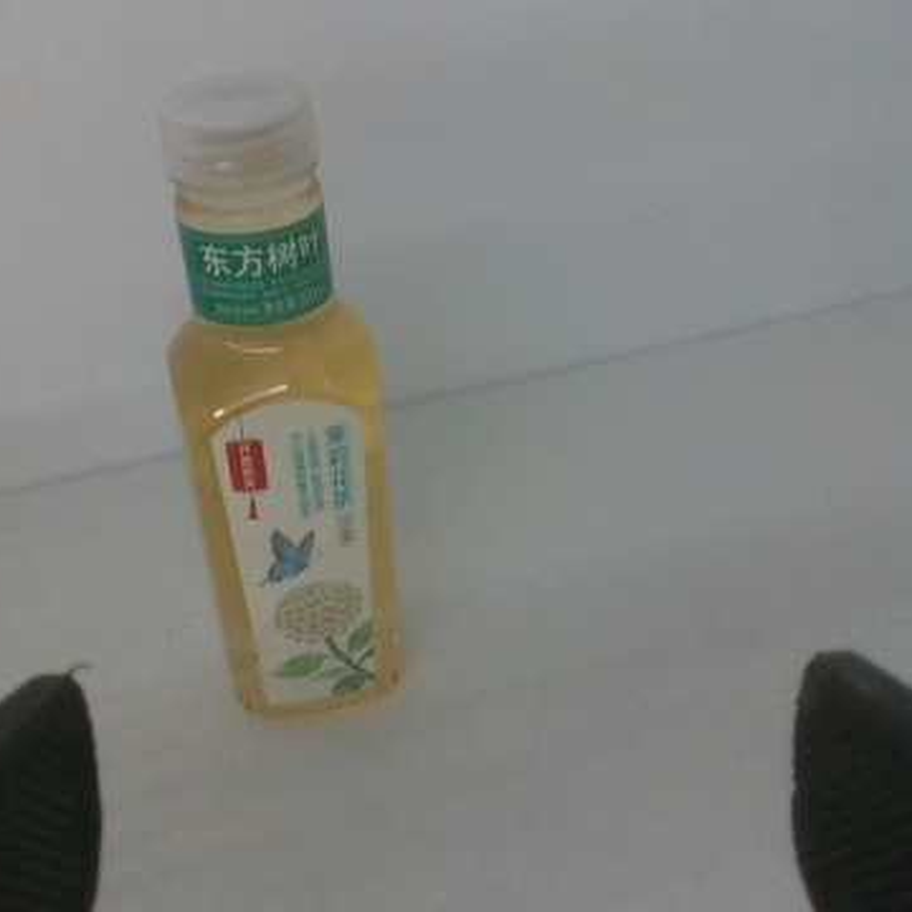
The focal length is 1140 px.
Question: Measured only along the gripper's pointing direction, how far away from the fingertips is the bottle?
A: 31mm
B: 111mm
C: 212mm
D: 59mm
Answer: C: 212mm

Question: what sideways move puts the gripper in line with the bottle?
A: left: 41mm
B: right: 41mm
Answer: A: left: 41mm

